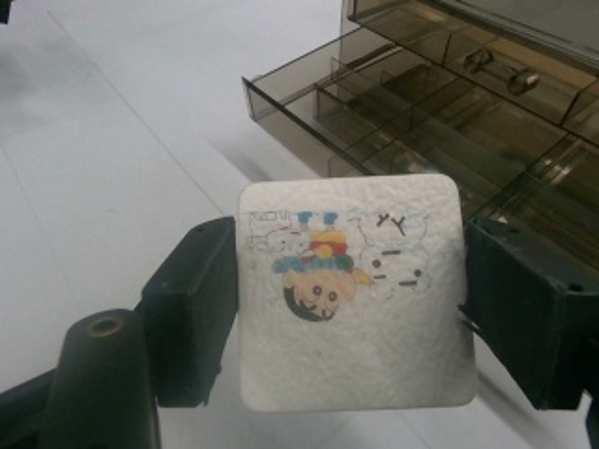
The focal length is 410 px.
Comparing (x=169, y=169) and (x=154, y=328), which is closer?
(x=154, y=328)

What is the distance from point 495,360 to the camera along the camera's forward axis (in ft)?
0.63

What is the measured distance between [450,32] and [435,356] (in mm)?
184

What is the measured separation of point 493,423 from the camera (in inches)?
6.90

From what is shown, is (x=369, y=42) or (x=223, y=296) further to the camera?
(x=369, y=42)

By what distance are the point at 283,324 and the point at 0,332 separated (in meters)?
0.19

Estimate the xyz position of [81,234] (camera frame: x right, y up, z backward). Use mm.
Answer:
(-131, -6, -249)

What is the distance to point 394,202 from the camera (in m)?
0.09

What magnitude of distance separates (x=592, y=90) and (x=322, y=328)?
0.550 feet

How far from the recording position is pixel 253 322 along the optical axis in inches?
3.53

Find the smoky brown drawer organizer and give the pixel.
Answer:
(519, 120)

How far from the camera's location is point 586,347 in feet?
0.21

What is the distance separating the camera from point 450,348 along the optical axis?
0.09m

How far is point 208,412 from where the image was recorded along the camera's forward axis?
7.19 inches

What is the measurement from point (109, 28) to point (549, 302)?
0.47 m

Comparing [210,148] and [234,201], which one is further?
[210,148]

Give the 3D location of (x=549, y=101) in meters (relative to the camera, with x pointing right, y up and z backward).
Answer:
(0.117, 0.057, -0.184)

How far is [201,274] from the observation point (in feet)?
0.24
